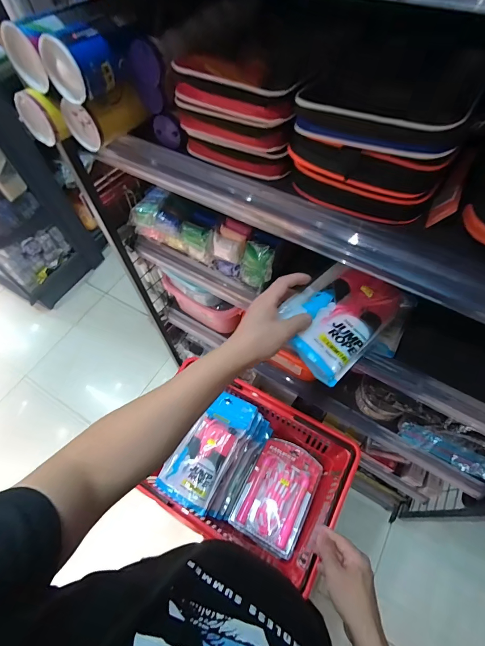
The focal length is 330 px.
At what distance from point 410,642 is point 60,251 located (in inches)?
86.30

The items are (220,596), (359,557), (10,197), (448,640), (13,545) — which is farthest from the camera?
(10,197)

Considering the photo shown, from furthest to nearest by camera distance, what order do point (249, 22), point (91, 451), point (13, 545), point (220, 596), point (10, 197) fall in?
point (10, 197)
point (249, 22)
point (91, 451)
point (220, 596)
point (13, 545)

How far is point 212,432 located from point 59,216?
4.621 ft

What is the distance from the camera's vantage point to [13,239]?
1.431 m

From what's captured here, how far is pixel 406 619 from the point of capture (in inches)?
44.71

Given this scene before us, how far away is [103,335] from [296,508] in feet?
5.048

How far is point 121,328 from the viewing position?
6.536ft

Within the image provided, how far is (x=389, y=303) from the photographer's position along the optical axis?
1.645 ft

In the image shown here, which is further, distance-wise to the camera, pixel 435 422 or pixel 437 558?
pixel 437 558

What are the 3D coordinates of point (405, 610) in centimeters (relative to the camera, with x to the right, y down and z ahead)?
(57.4, 101.5, 114.8)

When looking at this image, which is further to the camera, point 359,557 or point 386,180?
point 359,557

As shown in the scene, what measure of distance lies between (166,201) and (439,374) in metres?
0.779

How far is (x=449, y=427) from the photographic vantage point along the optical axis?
60.7cm

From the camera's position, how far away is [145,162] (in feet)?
1.673

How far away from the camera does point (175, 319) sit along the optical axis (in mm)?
1005

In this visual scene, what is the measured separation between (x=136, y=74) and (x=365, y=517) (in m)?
1.527

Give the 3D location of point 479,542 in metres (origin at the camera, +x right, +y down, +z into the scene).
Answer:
(0.818, 0.761, 1.124)

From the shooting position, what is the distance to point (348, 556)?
488mm

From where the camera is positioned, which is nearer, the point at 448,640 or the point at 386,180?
the point at 386,180

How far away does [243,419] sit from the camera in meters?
0.777

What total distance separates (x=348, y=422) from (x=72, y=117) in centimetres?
92.0

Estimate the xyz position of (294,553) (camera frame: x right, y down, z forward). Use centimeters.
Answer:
(11.8, 52.2, 73.7)
